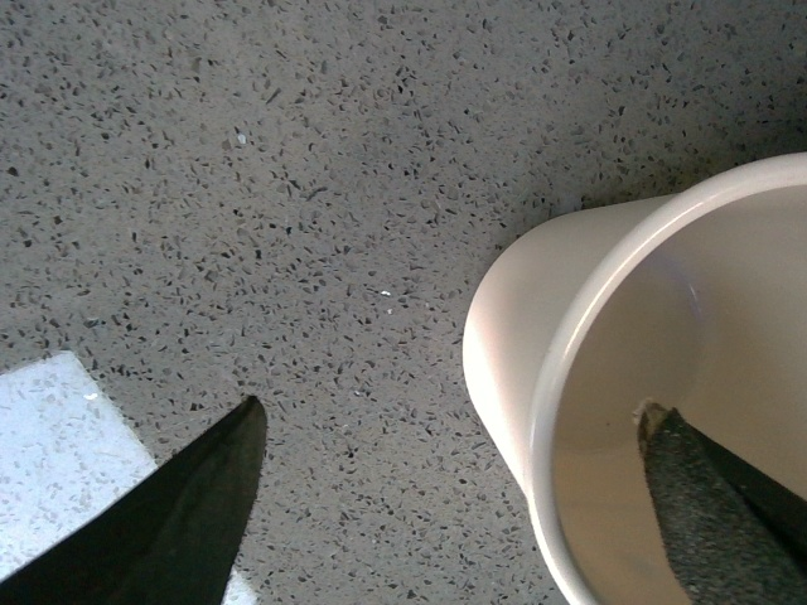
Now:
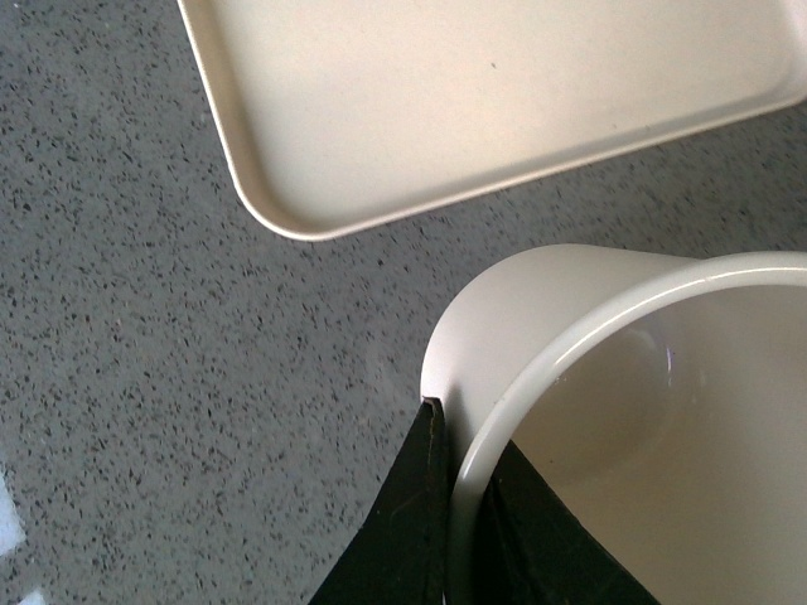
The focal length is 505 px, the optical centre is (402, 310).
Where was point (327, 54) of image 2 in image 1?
out of view
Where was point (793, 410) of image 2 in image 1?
out of view
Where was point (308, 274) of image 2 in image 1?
out of view
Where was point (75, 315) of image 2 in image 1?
out of view
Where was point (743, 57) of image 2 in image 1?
out of view
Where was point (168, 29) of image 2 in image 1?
out of view
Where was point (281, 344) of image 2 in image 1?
out of view
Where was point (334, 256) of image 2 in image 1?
out of view
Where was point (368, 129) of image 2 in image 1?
out of view
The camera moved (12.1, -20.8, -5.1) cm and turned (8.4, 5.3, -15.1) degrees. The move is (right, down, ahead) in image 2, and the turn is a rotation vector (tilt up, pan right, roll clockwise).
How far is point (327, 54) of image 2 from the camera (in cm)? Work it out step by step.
In image 1: out of view, so can't triangulate
Depth by eye ≈ 23.3 cm
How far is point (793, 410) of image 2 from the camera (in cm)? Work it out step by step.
In image 1: out of view, so can't triangulate
Depth by eye ≈ 12.2 cm
